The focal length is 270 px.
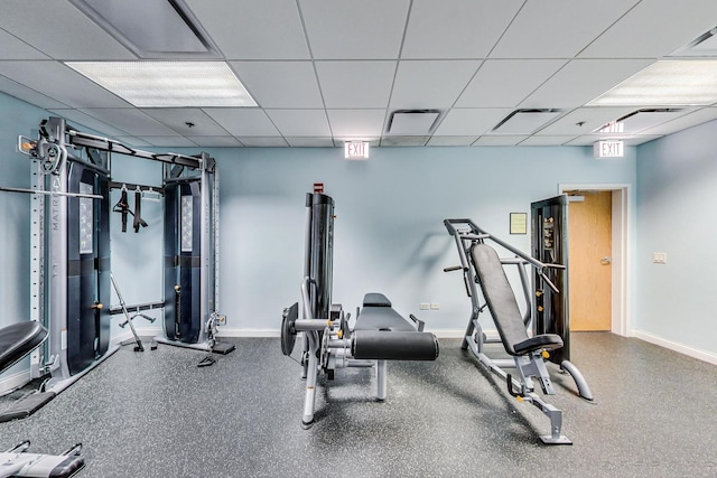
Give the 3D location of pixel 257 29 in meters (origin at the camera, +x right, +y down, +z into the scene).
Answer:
(-0.63, -1.30, 1.67)

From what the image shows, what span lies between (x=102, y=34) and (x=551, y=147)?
473 cm

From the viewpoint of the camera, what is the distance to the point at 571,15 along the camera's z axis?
1.55 meters

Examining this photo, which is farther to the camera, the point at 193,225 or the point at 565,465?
the point at 193,225

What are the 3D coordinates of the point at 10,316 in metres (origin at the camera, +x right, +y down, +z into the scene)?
(-3.12, 0.69, 2.40)

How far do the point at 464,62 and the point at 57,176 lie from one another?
11.4 ft

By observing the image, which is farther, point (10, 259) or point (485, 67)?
point (10, 259)

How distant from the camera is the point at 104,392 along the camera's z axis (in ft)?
7.70

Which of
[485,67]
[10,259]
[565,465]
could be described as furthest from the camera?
[10,259]

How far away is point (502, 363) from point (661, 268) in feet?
8.82

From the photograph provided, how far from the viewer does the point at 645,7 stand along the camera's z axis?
1497mm

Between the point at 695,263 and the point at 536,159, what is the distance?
2.06m

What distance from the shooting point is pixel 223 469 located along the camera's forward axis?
5.20ft

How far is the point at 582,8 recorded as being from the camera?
59.4 inches

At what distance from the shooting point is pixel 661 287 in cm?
336

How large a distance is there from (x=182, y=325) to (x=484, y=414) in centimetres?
340

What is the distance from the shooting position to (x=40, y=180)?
7.84ft

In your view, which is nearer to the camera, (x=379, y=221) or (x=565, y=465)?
(x=565, y=465)

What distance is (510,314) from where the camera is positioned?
2.38 m

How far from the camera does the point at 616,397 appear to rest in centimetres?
229

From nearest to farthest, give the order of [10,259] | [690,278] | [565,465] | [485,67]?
[565,465] < [485,67] < [10,259] < [690,278]

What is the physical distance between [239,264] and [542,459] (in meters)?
3.62

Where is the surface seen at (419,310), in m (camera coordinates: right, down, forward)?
(0.84, 0.99, 3.70)
